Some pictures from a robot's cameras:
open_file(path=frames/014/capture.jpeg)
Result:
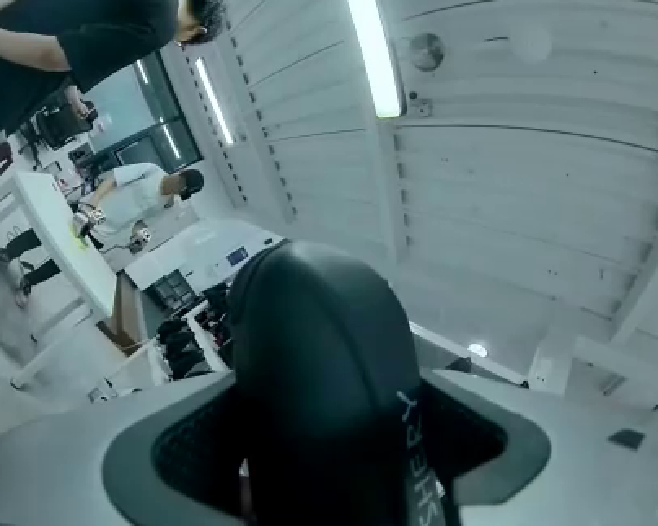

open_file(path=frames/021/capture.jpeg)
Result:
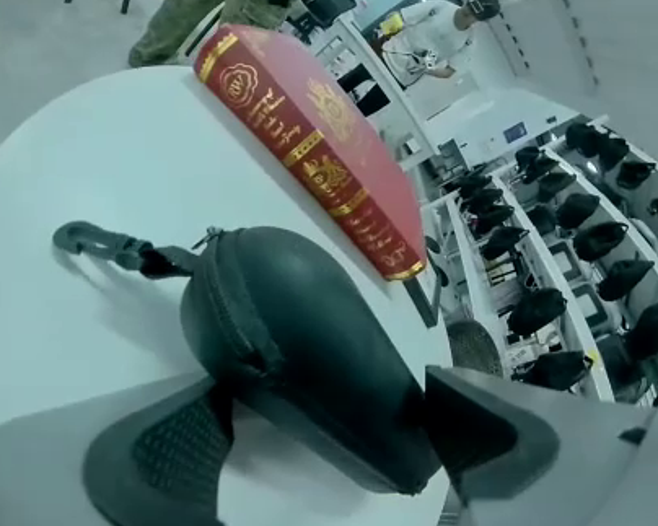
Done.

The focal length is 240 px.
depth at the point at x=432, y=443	0.07 metres
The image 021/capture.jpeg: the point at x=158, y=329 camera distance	0.09 metres
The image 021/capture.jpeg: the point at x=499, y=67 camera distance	2.93 metres
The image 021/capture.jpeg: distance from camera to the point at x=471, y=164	4.21 metres
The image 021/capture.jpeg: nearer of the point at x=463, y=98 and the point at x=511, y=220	the point at x=511, y=220
